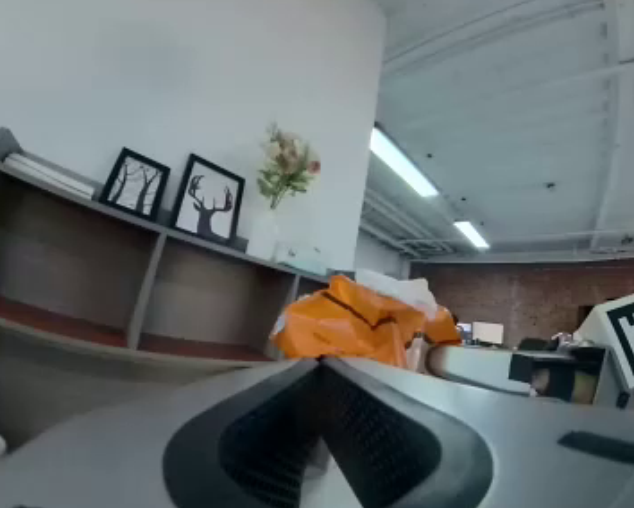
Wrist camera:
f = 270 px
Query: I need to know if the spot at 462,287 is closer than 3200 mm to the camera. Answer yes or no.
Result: no
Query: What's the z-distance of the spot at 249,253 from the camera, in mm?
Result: 628
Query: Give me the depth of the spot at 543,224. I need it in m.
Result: 3.353
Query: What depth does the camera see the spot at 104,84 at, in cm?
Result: 43.7
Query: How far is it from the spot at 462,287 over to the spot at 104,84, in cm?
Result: 540.4
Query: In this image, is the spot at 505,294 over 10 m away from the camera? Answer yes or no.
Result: no
